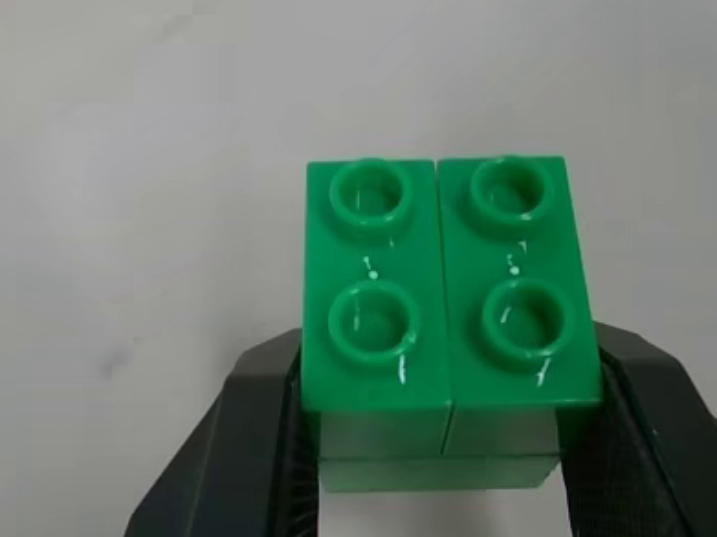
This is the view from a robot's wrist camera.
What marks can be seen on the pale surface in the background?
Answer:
The pale surface has a few faint, darker smudges on it.
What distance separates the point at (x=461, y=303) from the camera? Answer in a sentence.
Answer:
The point at (x=461, y=303) appears at a camera distance of 0.082 metres.
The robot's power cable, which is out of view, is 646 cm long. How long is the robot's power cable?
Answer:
The robot's power cable is 646 cm long.
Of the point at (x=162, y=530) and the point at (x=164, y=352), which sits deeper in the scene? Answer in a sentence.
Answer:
Of the point at (x=162, y=530) and the point at (x=164, y=352), the camera is farther from the point at (x=164, y=352).
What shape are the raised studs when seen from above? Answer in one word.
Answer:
Round
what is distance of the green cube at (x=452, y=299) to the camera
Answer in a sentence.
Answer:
From the lens, the green cube at (x=452, y=299) is about 0.082 metres away.
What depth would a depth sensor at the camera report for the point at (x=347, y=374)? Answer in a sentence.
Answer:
The distance between the lens and the point at (x=347, y=374) is 0.078 metres.
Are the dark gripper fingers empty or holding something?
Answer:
The gripper fingers are holding green toy bricks between them.
